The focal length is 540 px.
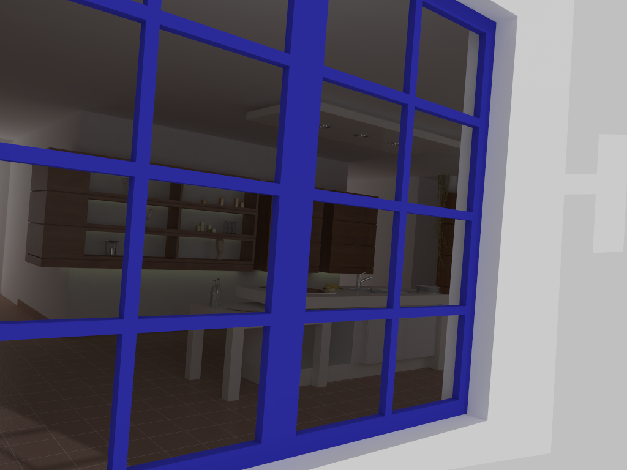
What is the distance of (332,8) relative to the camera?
2.82 m

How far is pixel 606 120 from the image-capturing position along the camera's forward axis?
2400 mm

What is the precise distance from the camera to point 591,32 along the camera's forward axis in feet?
7.46

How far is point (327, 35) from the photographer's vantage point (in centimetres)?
320

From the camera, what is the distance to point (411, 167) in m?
8.45

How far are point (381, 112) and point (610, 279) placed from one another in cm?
295

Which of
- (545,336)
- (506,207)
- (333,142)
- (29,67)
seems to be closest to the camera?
(506,207)

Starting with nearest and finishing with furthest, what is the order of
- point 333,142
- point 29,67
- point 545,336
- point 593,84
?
point 545,336 < point 593,84 < point 29,67 < point 333,142

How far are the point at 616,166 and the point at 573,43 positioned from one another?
65cm

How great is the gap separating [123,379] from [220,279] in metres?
6.03

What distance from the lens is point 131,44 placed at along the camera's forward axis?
3.62 m

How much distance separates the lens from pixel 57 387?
420 centimetres

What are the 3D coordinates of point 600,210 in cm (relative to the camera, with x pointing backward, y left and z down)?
(-241, -127, -11)

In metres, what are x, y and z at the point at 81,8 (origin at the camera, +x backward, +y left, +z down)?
(-3.07, 1.31, -1.28)

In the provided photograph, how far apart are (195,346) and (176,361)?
2.37 ft

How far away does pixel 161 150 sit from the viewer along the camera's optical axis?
6.54 metres

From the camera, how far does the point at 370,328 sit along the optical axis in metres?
5.11

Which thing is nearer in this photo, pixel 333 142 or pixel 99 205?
pixel 99 205

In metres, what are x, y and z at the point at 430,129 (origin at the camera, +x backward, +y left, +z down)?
(-5.58, -1.20, -1.08)

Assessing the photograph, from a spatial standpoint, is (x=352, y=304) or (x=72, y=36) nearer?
(x=72, y=36)

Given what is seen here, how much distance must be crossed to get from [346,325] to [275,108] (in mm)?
2073

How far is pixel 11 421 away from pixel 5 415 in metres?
0.12
